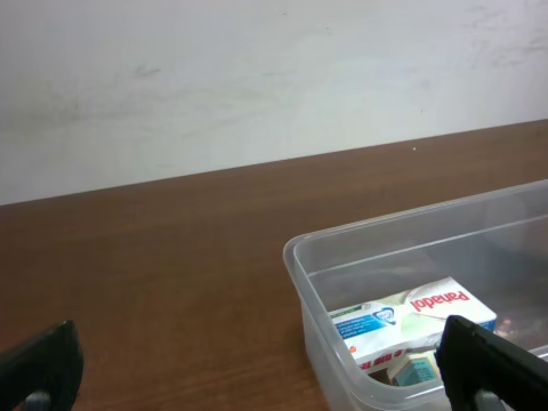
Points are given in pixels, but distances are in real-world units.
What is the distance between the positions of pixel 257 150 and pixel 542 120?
555 millimetres

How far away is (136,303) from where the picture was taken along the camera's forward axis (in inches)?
14.10

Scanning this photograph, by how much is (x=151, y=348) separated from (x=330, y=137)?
0.458m

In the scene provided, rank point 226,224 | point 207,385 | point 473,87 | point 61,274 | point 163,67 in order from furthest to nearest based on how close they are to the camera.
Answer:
point 473,87 > point 163,67 > point 226,224 > point 61,274 > point 207,385

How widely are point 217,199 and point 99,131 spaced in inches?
8.30

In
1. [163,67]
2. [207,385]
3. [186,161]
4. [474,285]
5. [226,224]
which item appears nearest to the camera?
[207,385]

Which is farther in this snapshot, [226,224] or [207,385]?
[226,224]

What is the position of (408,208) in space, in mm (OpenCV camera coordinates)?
(170, 4, 474)

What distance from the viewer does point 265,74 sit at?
0.574m

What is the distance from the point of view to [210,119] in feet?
1.921

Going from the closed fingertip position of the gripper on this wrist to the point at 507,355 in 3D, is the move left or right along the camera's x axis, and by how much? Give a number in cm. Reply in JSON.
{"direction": "right", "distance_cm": 4.9}

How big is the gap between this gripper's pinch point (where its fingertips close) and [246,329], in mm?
237

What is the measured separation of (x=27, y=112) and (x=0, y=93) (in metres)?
0.040

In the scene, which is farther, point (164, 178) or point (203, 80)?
point (164, 178)

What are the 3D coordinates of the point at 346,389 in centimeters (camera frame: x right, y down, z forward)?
(3.3, 8.4, 16.8)

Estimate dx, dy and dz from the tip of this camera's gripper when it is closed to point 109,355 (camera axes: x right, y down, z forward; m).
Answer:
(-0.135, 0.092, 0.210)

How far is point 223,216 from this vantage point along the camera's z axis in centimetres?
49.2

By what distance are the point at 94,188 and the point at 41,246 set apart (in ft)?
0.503

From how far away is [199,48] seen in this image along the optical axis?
53.7 centimetres

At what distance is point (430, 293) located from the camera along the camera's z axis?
290 mm

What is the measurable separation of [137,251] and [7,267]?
155 millimetres

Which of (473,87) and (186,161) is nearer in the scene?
(186,161)

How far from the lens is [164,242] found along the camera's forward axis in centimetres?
44.7

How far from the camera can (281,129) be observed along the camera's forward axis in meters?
0.619

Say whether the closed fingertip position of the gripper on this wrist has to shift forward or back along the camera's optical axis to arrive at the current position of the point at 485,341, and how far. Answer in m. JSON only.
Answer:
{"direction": "back", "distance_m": 0.017}

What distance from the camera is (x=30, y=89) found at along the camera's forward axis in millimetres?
509

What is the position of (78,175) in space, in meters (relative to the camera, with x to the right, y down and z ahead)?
(-0.310, -0.048, 0.577)
